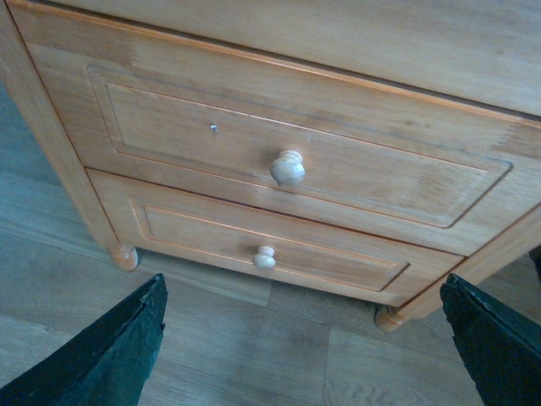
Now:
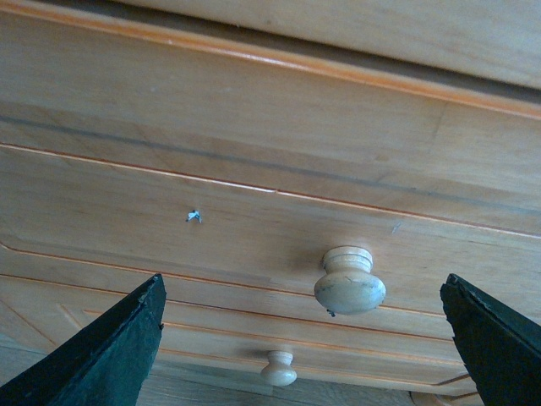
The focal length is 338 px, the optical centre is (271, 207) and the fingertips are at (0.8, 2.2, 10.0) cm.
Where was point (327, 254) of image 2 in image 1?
[279, 153]
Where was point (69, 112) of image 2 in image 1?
[165, 74]
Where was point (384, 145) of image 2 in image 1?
[291, 91]
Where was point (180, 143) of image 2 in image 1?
[209, 89]
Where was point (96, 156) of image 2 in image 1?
[172, 95]
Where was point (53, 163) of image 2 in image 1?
[153, 98]
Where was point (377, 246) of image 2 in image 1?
[302, 149]
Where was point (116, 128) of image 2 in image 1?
[183, 82]
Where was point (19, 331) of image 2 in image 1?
[99, 226]
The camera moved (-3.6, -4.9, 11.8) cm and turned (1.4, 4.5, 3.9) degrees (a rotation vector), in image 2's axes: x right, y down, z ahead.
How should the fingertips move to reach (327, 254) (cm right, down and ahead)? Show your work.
In image 1: (279, 153)
Lens distortion: small
Corrected for the turn = (279, 153) rotated by (-1.4, -4.5, -3.9) degrees = (249, 162)
Shift in y = 162 - 254 = -92 px
Pixels from centre = 162 - 207 = -45 px
Depth = (focal length * move down - pixels from centre * move ahead) / shift = (338 * (-4.9) - (-45) * 11.8) / (-92) = (-1656.2 - (-531)) / (-92) = -1125.2 / (-92) = 12.2 cm
Right of the camera = (x - centre x) * depth / focal length = (327 - 271) * 12.2 / 338 = 2.0 cm
Down from the camera = (y - centre y) * depth / focal length = (254 - 207) * 12.2 / 338 = 1.7 cm
Offset = (right, down, depth) - fingertips = (2.0, 1.7, 12.2) - (0.8, 2.2, 10.0) = (1.2, -0.5, 2.2) cm
Between the fingers? no
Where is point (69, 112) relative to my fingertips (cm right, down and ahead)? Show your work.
In image 1: (165, 74)
Lens distortion: small
Corrected for the turn = (165, 74) rotated by (-1.4, -4.5, -3.9) degrees = (127, 88)
Shift in x = 127 - 69 = 58 px
Pixels from centre = 127 - 271 = -144 px
Depth = (focal length * move right - pixels from centre * move ahead) / shift = (338 * (-3.6) - (-144) * 11.8) / 58 = (-1216.8 - (-1699.2)) / 58 = 482.4 / 58 = 8.3 cm
Right of the camera = (x - centre x) * depth / focal length = (69 - 271) * 8.3 / 338 = -5.0 cm
Down from the camera = (y - centre y) * depth / focal length = (112 - 207) * 8.3 / 338 = -2.3 cm
Offset = (right, down, depth) - fingertips = (-5.0, -2.3, 8.3) - (0.8, 2.2, 10.0) = (-5.8, -4.5, -1.7) cm
Between the fingers? no
